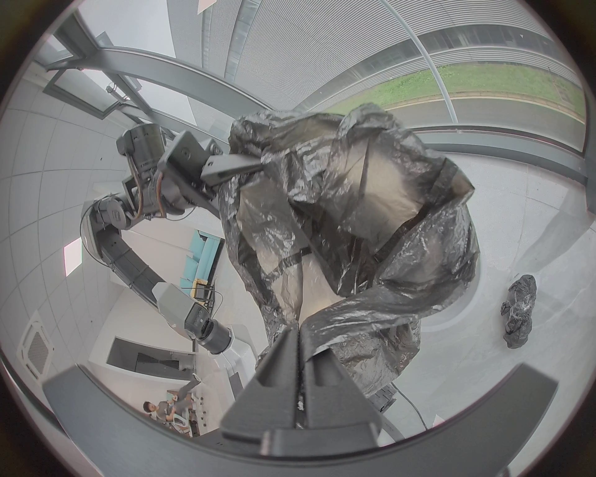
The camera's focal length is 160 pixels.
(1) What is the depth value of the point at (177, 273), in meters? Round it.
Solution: 3.60 meters
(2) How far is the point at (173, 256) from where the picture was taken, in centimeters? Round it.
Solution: 358 centimeters
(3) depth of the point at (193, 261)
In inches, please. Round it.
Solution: 148 inches
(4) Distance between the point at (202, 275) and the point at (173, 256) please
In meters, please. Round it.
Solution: 1.03 meters
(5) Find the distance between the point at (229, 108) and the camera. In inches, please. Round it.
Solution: 30 inches
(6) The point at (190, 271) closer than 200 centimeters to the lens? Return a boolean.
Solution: False
